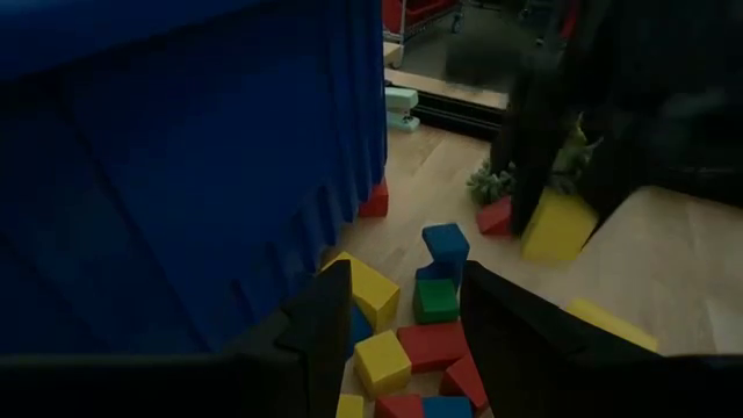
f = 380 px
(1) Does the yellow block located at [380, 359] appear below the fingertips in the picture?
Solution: yes
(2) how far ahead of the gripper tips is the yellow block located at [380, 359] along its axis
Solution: about 10.5cm
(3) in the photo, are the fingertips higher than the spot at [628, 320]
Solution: yes
